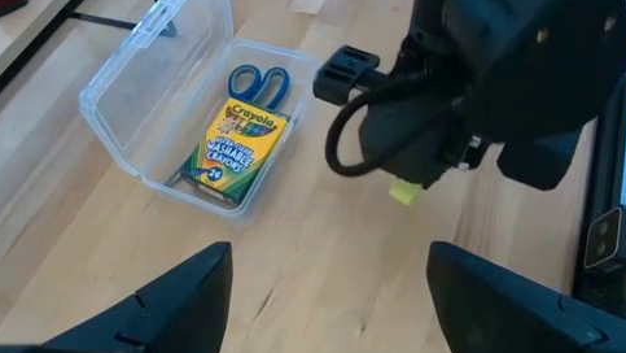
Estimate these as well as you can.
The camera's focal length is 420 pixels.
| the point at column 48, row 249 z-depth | 16.9 in |
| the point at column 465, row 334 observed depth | 3.4 in |
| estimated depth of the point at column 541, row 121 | 7.7 in |
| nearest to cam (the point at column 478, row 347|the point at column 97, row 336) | the point at column 97, row 336 |
